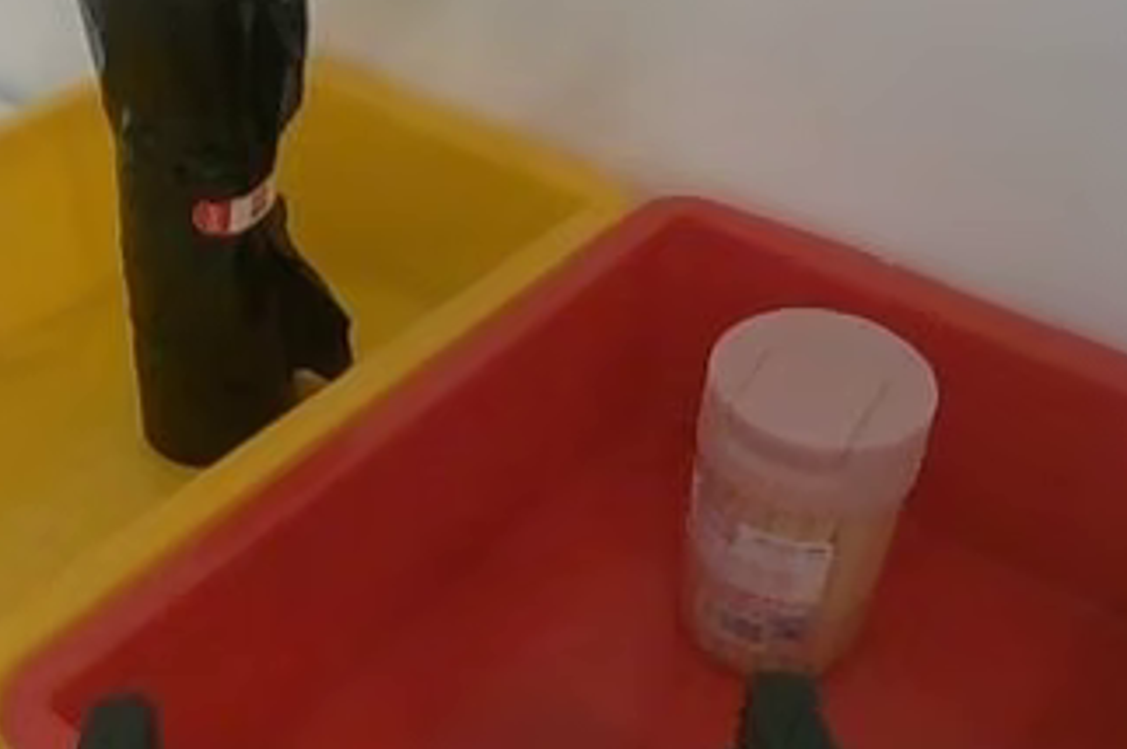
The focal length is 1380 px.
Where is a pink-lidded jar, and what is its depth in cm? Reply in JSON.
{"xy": [820, 400], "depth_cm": 29.6}
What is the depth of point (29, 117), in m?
0.423
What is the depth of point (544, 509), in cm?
37.9
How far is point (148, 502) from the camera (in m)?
0.390
